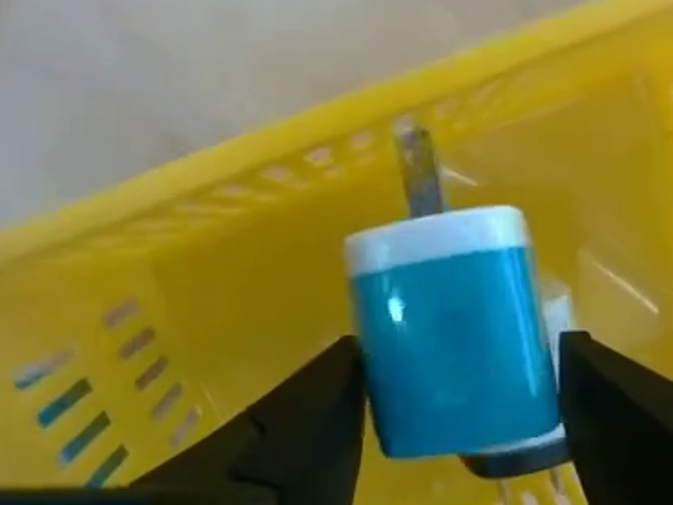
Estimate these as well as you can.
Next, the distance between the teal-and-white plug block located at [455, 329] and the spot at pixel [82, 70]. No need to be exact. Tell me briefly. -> approx 99mm
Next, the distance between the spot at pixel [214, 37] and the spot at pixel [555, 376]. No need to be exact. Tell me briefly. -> approx 99mm
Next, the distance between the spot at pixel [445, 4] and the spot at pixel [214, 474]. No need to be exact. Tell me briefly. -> approx 109mm
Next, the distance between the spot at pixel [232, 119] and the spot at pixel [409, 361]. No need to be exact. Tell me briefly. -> approx 73mm
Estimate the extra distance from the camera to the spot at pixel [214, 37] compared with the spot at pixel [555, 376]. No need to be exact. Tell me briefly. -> About 37mm.
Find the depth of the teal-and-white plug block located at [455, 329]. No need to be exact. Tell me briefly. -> Approximately 89mm.
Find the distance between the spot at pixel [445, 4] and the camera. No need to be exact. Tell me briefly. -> That's 130mm.
